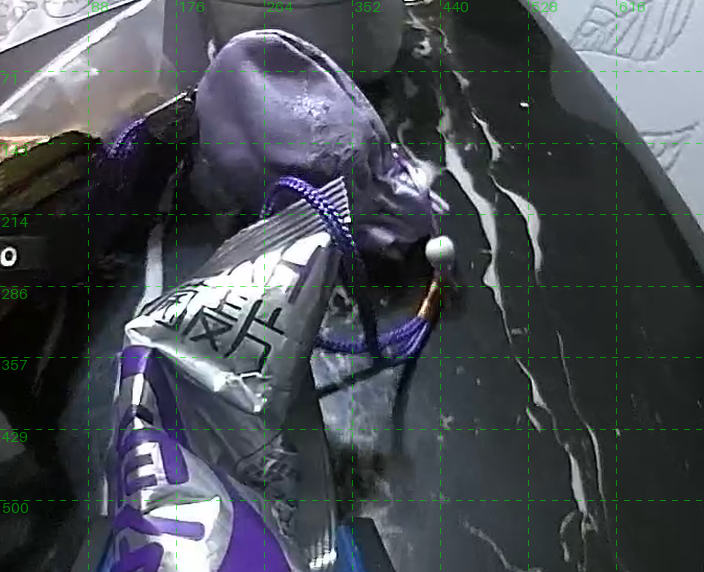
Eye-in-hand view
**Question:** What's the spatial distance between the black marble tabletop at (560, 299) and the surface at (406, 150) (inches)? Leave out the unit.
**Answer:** 3.3

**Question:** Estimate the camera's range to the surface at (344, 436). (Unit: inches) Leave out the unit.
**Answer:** 5.9

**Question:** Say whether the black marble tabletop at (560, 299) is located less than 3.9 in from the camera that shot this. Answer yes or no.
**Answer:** No

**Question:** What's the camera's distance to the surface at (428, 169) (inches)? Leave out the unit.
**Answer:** 8.9

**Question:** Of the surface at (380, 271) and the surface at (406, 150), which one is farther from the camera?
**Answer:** surface at (406, 150)

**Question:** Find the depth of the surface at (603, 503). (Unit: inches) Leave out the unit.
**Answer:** 5.3

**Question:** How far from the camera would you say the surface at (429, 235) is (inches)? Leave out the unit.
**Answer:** 7.1

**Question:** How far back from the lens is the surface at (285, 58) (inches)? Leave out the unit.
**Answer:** 6.5

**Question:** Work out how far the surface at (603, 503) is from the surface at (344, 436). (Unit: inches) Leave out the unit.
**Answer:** 2.5

